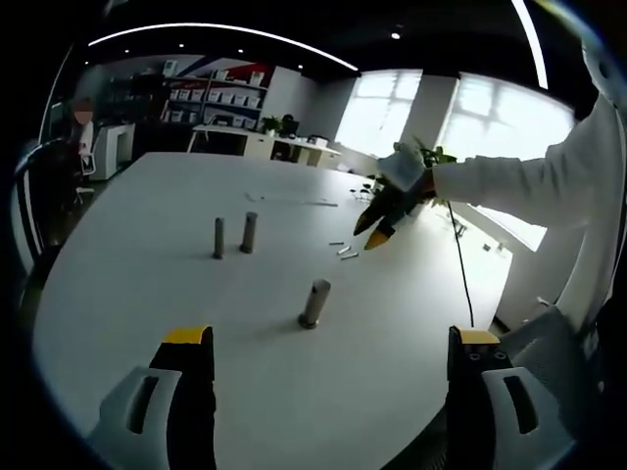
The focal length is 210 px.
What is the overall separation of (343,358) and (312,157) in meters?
3.577

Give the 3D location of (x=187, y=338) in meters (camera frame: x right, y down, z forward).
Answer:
(-0.068, 0.049, 0.076)

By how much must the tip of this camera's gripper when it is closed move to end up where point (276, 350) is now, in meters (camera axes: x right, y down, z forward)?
(-0.057, 0.061, 0.080)

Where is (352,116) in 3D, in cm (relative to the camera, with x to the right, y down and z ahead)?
(53.2, -257.9, 379.4)

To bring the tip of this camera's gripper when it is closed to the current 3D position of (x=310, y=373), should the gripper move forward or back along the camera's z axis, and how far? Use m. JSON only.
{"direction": "forward", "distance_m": 0.067}

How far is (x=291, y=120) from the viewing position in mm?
3416

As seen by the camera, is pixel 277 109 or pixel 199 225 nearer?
pixel 199 225

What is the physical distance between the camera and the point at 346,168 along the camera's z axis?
376.2cm

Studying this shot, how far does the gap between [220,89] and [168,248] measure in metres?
5.361

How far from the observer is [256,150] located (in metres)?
2.622

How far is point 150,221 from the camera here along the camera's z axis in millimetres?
289

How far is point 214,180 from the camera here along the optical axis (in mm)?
559

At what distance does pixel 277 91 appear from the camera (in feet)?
13.966

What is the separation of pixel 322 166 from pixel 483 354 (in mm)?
3511

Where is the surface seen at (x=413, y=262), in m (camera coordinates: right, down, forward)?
(0.219, 0.060, 0.488)

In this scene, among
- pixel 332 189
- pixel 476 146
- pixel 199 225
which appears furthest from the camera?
pixel 476 146

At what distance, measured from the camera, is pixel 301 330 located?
22.9 centimetres

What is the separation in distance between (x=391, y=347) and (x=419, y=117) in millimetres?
3169

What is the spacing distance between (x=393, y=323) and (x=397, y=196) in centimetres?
22.3

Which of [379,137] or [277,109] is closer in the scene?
[379,137]

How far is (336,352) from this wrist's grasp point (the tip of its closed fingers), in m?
0.123

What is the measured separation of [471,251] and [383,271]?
68.6cm

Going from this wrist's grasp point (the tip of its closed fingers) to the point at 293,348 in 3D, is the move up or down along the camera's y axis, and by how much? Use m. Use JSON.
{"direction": "down", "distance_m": 0.062}

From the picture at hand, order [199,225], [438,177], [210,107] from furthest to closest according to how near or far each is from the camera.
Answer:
[210,107]
[199,225]
[438,177]

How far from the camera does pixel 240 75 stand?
11.851ft

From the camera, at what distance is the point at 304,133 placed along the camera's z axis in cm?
522.9

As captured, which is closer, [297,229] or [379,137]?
[297,229]
